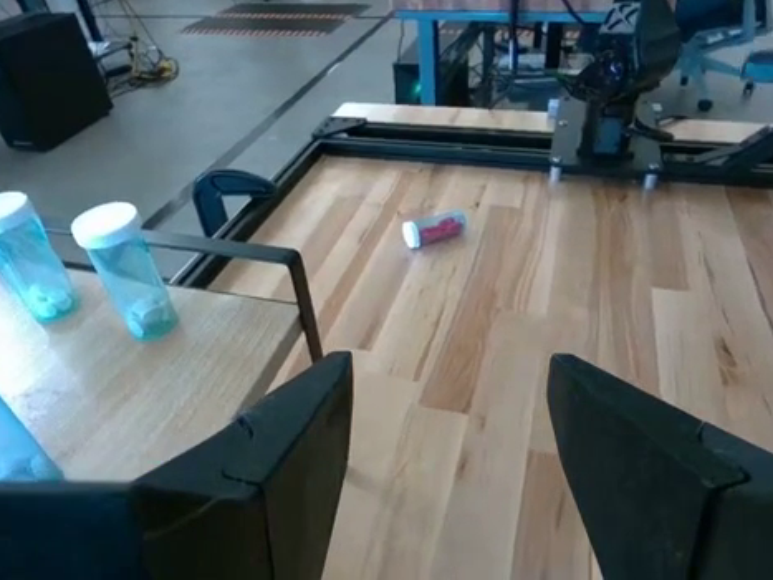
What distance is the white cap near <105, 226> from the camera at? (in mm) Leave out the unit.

225

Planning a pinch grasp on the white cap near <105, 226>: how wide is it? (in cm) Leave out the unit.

3

